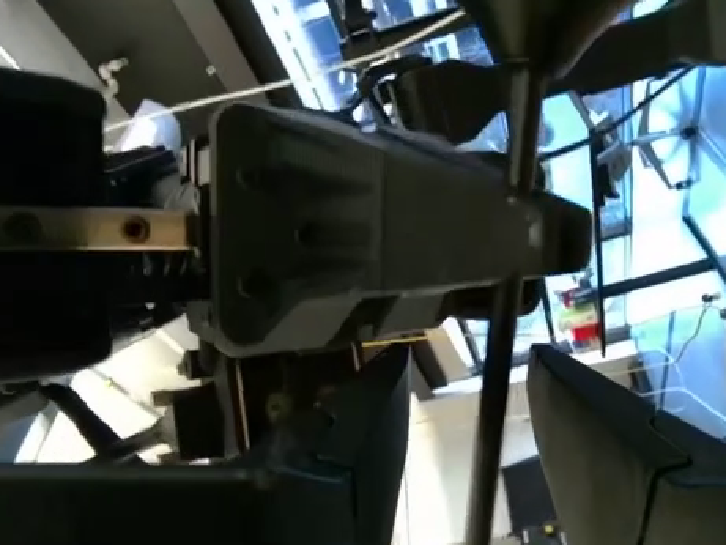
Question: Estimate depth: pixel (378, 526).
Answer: about 2.9 inches

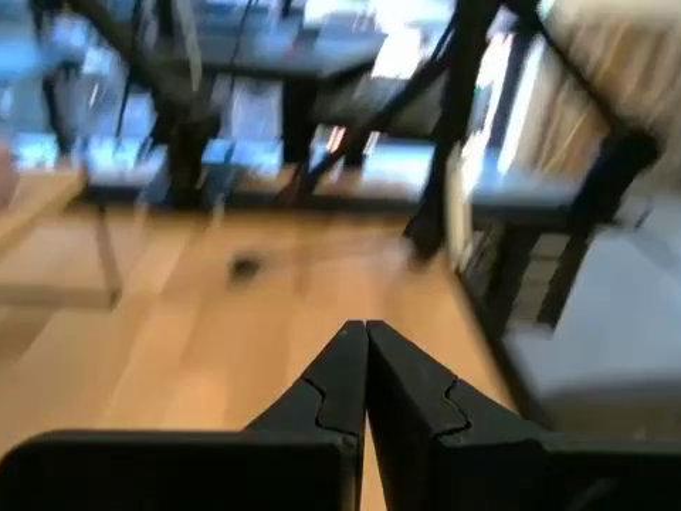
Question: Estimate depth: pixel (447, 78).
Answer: about 22.6 inches

